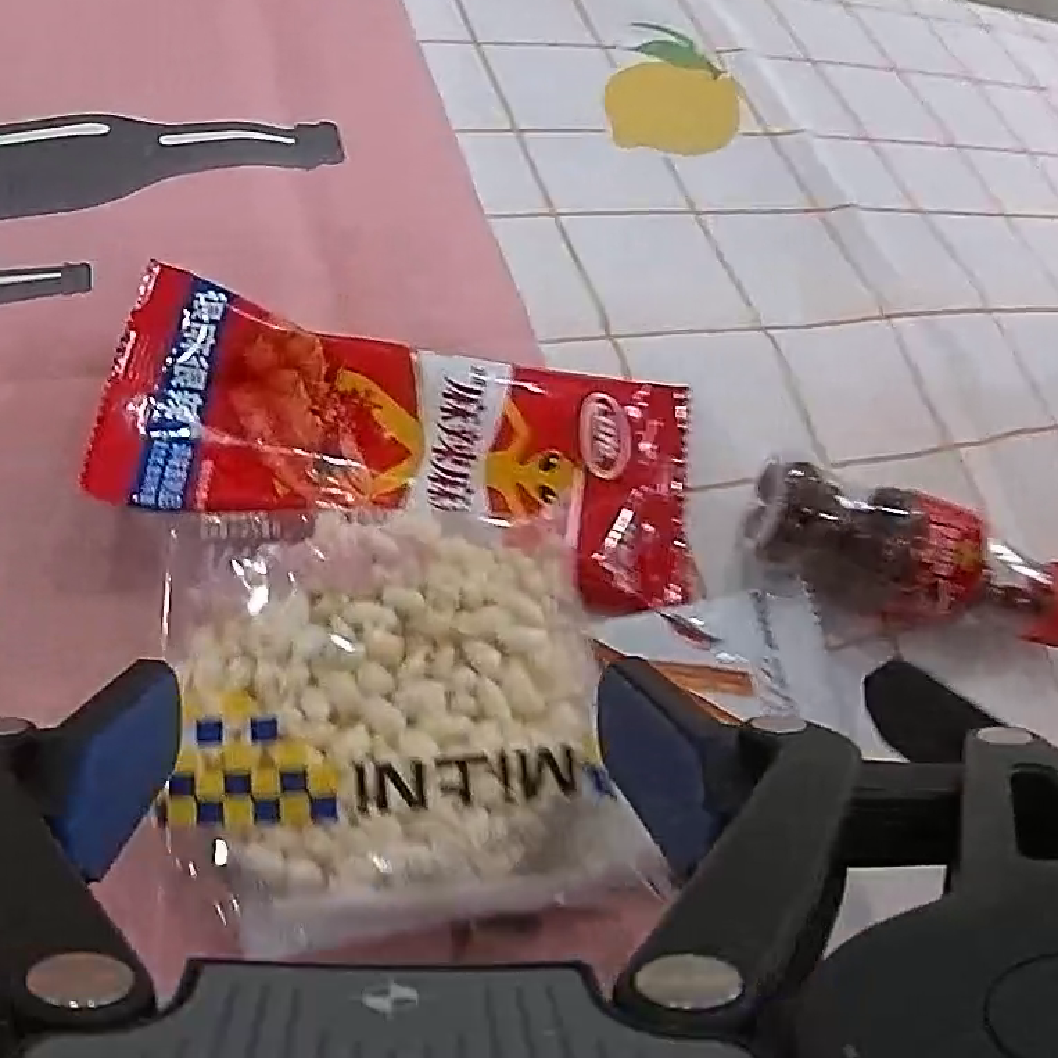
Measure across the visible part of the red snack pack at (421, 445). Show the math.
Actual span ~ 14.0 cm
Endpoints: (108, 377), (682, 502)
Apparent span = sqrt((682 - 108)**2 + (502 - 377)**2) = 587 px
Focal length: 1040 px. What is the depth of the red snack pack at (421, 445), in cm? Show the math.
Distance = focal length * actual span / apparent span = 1040 * 14.0 / 587 = 24.8 cm
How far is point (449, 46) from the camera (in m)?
0.345
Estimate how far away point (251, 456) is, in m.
0.225
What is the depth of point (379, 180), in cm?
30.0
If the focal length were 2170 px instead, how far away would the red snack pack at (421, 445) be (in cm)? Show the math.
Distance = focal length * actual span / apparent span = 2170 * 14.0 / 587 = 51.8 cm
